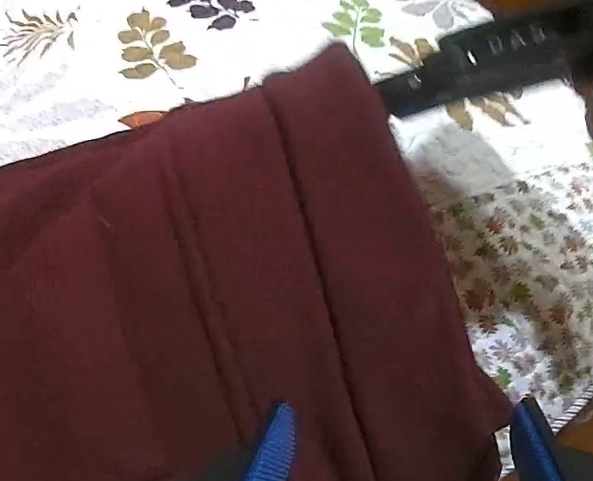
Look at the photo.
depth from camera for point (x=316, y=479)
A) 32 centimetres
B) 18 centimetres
B
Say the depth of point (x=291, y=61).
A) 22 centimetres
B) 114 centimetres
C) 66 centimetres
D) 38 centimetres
D
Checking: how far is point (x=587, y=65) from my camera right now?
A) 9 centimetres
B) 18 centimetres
B
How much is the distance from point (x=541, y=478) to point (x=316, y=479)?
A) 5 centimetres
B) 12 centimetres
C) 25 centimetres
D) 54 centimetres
B
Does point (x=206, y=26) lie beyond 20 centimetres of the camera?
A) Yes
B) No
A
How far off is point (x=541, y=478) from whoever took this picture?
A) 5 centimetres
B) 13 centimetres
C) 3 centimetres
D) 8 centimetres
D
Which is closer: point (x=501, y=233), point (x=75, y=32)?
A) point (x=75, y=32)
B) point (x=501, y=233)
B
